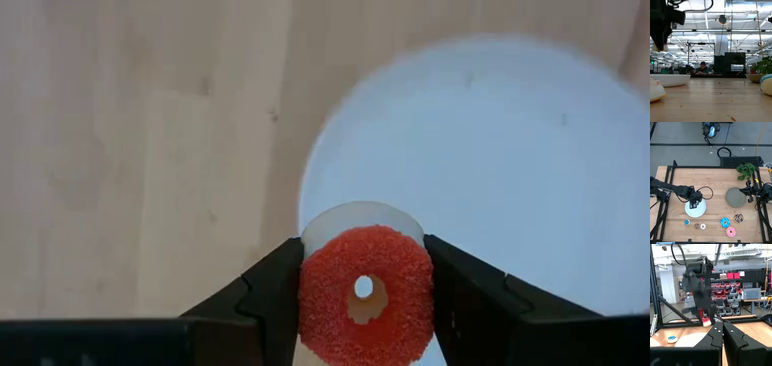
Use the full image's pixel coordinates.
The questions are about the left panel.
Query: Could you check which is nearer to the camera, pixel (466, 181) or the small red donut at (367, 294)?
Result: small red donut at (367, 294)
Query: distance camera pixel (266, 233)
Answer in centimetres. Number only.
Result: 22.5
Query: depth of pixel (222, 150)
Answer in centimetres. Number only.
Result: 21.9
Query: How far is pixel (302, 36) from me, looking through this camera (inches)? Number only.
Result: 7.8
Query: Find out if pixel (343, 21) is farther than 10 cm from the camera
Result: yes
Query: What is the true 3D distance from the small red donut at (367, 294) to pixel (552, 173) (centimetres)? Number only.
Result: 15.0
